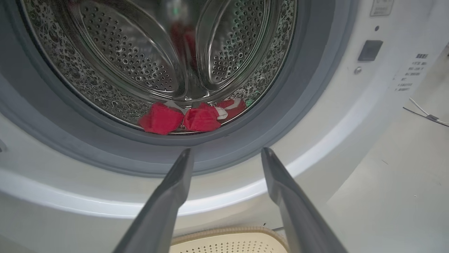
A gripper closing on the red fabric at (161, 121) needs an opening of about 4.3 cm.
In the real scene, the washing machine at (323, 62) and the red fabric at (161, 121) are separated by 20.4 cm, point to point.
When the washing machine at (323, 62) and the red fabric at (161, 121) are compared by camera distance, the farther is the red fabric.
